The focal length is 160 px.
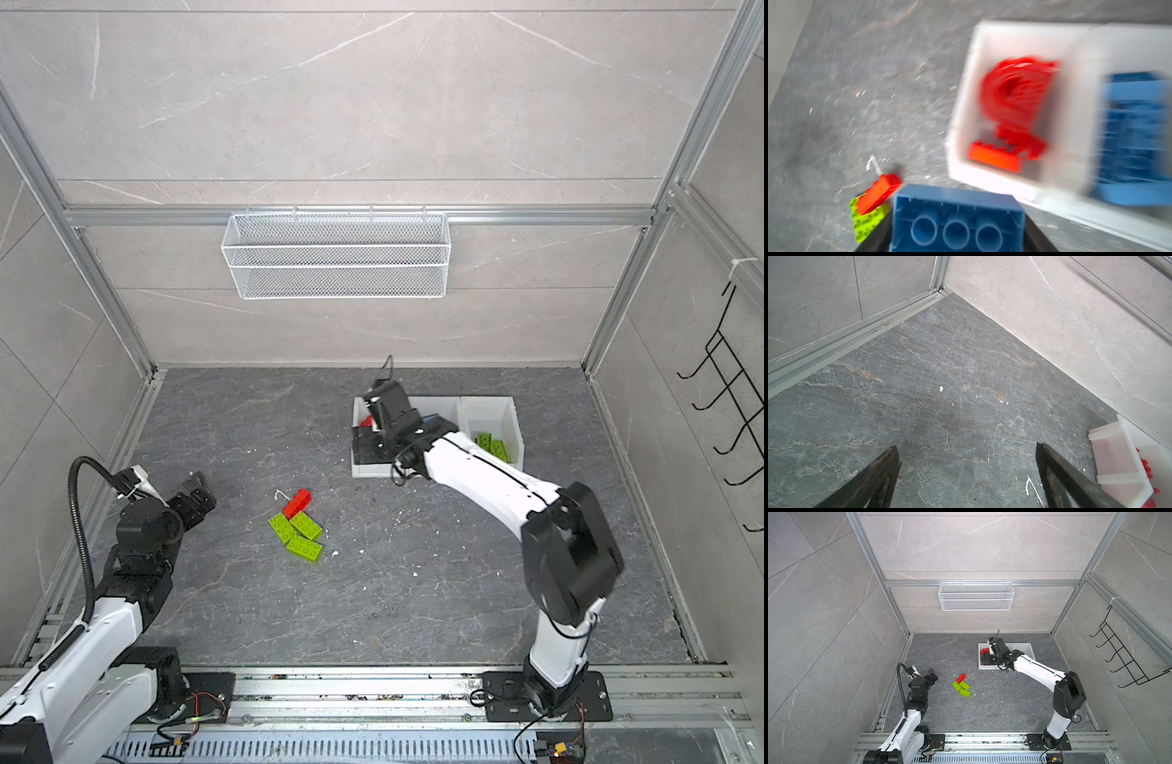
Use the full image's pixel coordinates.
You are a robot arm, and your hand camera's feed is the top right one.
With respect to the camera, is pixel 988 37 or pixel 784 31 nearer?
pixel 988 37

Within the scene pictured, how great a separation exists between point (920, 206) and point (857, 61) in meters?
0.375

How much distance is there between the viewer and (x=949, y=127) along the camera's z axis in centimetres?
25.8

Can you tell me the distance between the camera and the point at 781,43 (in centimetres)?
41.0

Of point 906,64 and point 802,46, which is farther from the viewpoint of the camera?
point 802,46

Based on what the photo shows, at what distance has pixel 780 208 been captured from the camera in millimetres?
294

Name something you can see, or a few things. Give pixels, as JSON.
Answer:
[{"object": "clamped blue brick", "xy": [958, 202]}]

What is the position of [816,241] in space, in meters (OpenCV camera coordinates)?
(-0.278, 0.197, 0.265)

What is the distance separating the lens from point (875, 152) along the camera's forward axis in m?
0.275

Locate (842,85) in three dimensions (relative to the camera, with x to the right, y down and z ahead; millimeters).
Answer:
(-276, -83, 320)

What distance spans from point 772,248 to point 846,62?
1.248 ft

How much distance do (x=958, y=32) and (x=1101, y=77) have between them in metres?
0.227

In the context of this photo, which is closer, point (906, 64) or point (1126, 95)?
point (1126, 95)

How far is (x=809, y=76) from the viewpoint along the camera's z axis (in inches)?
13.65

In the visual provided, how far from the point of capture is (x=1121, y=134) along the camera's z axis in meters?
0.190

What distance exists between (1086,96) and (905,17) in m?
0.350

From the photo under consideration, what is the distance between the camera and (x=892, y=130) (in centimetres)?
27.6

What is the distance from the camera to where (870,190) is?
230 millimetres
